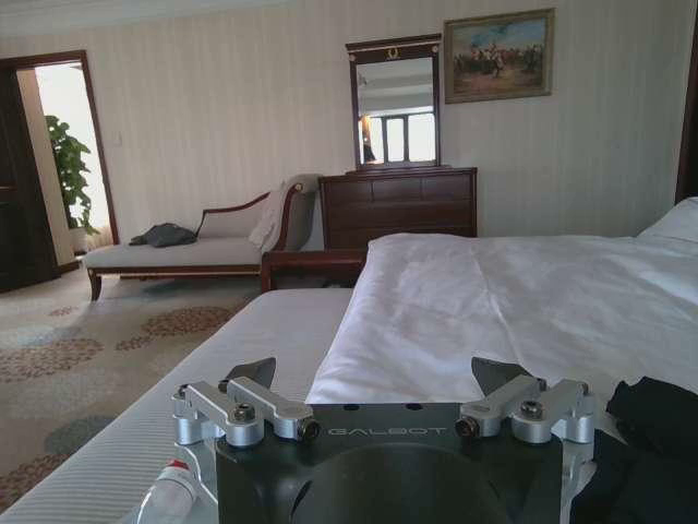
<question>how far apart the surface at (553, 167) and the surface at (225, 290)</question>
<answer>About 8.8 ft.</answer>
<question>How far away does the surface at (72, 444) sit from the point where this was shot?</question>
<answer>About 4.9 ft.</answer>
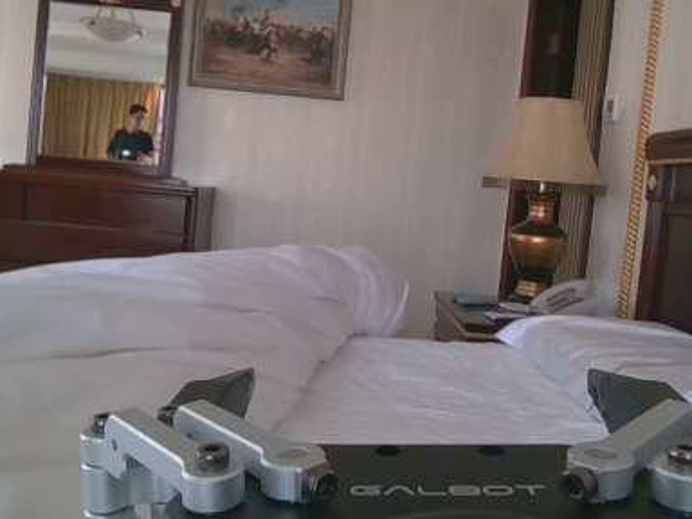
<question>how far apart the surface at (442, 191) and the surface at (29, 206)</question>
<answer>About 6.2 ft.</answer>
<question>How far away does the surface at (155, 202) sit from the point where this was shot?</question>
<answer>About 10.2 ft.</answer>
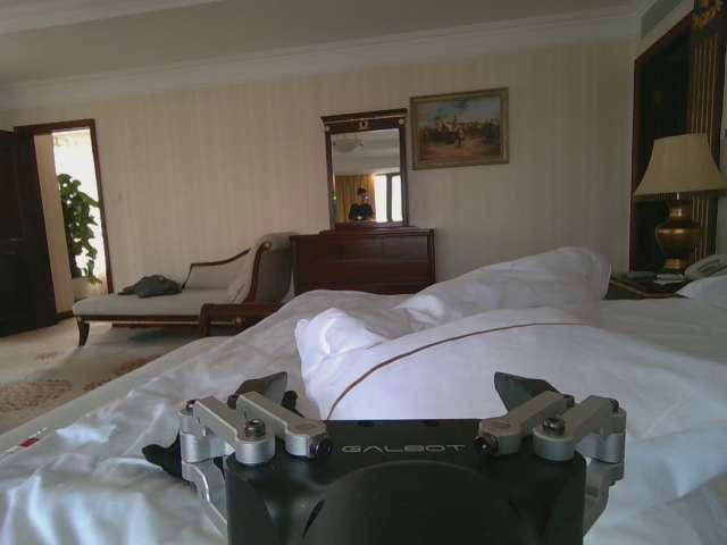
<question>how far apart the surface at (140, 273) and the surface at (695, 309)</question>
<answer>About 14.0 ft.</answer>
<question>How far away does the surface at (515, 58) sit from the point where this was shot?</question>
<answer>About 11.2 ft.</answer>
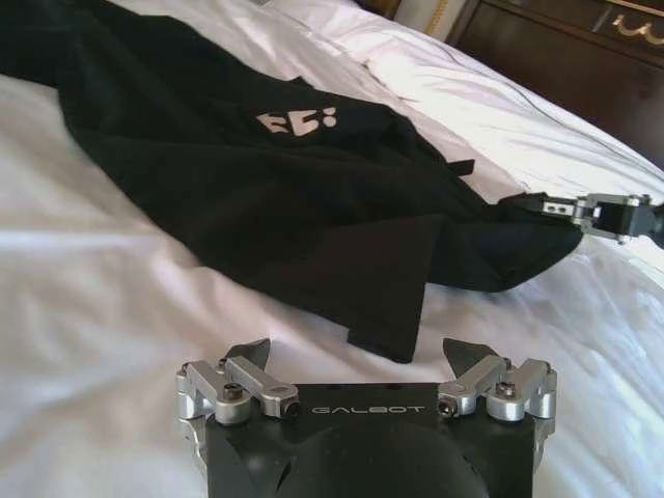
<question>how far apart the surface at (610, 85) and the surface at (12, 186)</question>
<answer>About 6.0 ft.</answer>
<question>How far away does the surface at (618, 137) sit from the point where this was shot?</question>
<answer>About 4.8 ft.</answer>
